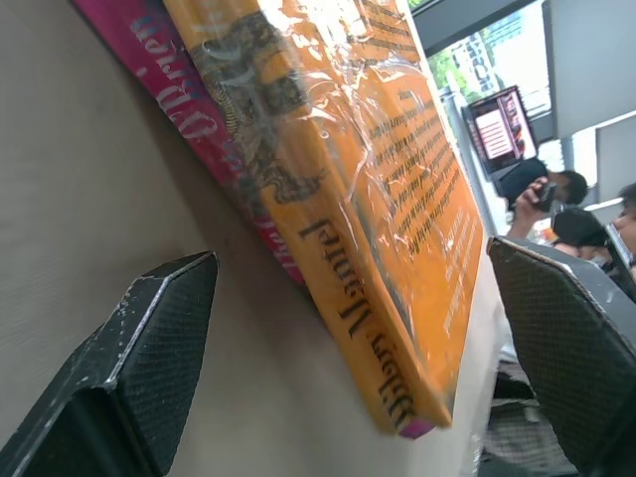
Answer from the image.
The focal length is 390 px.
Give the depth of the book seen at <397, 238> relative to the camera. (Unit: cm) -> 10.7 centimetres
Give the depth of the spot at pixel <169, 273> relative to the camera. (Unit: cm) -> 7.5 centimetres
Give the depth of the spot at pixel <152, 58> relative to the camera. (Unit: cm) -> 9.9 centimetres
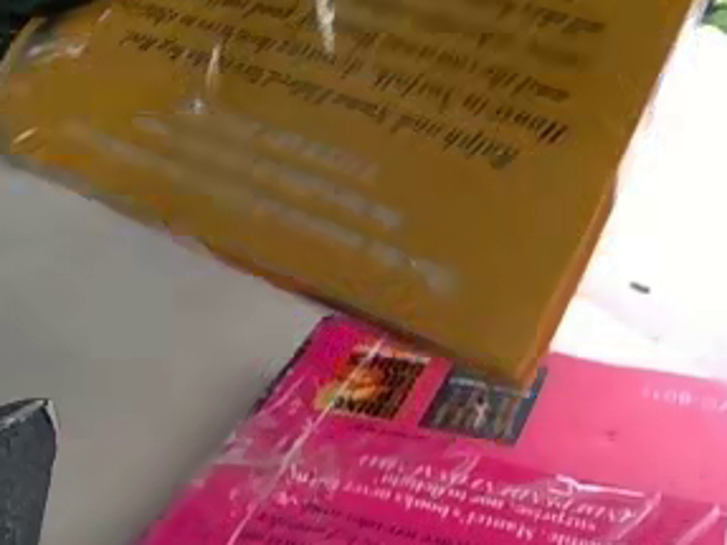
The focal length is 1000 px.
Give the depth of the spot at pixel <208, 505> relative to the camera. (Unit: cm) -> 28.8 centimetres
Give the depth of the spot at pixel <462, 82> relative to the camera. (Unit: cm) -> 21.2 centimetres
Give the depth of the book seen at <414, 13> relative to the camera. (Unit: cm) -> 22.2 centimetres
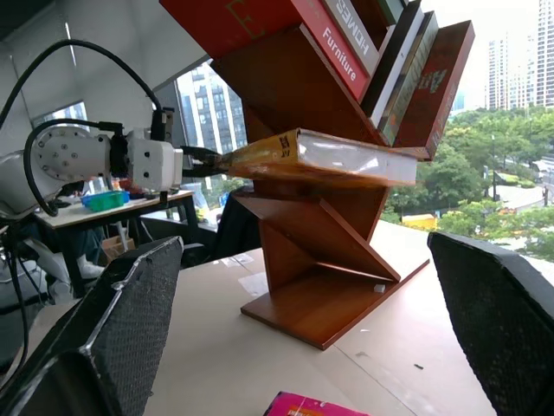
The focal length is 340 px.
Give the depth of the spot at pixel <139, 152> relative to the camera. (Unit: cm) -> 31.9 centimetres
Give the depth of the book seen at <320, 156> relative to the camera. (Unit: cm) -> 28.3 centimetres
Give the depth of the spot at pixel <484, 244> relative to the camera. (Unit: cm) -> 8.0 centimetres
